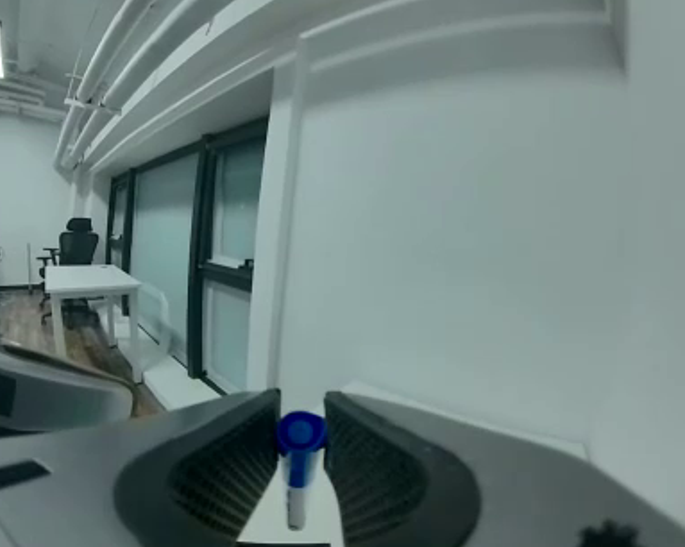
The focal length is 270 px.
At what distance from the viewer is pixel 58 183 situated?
9.240 ft

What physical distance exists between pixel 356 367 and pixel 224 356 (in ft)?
4.026

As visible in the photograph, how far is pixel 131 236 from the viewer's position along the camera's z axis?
248.8cm

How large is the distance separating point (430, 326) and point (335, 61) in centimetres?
85.7

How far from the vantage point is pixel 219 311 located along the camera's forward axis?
1.630 meters

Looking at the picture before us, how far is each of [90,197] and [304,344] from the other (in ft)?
13.251

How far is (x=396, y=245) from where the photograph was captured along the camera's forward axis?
2.265ft

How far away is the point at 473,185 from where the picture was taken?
22.94 inches

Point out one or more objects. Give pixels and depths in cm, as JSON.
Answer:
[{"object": "distant white desk", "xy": [86, 277], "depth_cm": 139.4}]

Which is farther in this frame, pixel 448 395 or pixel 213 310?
pixel 213 310

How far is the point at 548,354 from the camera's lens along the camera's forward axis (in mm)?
513

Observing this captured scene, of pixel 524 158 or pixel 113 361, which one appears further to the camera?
pixel 113 361

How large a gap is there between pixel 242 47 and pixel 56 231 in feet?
15.237

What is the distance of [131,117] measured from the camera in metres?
1.514

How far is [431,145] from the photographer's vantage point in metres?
0.625

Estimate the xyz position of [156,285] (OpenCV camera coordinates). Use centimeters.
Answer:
(-168.6, 12.7, 211.9)

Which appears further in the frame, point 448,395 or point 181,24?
point 181,24

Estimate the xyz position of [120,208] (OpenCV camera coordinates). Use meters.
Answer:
(-2.853, -0.826, 2.741)
